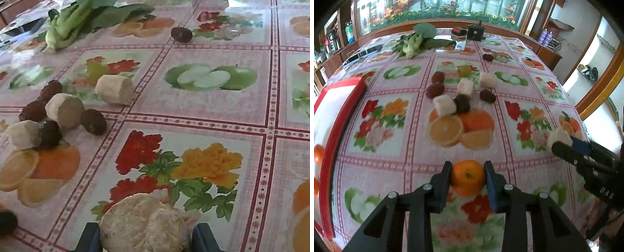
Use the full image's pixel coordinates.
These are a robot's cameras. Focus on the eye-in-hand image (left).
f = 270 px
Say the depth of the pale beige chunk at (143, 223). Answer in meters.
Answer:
Close to 0.099 m.
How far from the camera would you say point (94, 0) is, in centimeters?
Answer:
42.0 cm, roughly.
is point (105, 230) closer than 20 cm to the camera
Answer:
yes
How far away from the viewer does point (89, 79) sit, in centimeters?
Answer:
The camera is 28.3 cm from point (89, 79).
